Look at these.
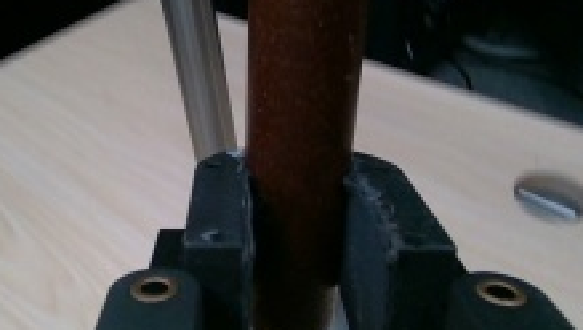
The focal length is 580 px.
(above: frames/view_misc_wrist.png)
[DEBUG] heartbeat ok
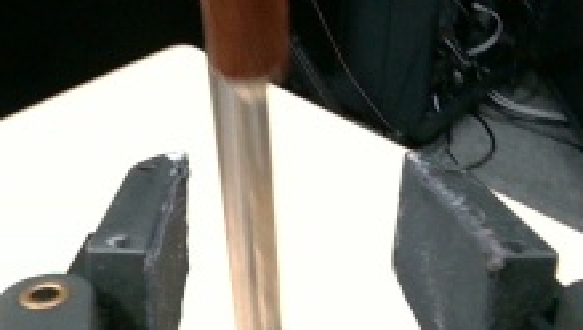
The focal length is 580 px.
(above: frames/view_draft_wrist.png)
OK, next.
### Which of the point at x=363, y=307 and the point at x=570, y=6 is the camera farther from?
point at x=570, y=6

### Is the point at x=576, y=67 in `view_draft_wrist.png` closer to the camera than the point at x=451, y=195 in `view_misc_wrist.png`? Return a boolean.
False

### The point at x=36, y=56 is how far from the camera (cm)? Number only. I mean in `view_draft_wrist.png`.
115.1

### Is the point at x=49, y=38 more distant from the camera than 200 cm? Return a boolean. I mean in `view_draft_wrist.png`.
False

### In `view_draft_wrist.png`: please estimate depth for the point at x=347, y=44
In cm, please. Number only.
153.1

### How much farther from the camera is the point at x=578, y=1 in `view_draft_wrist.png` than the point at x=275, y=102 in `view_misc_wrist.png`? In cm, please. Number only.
141.3

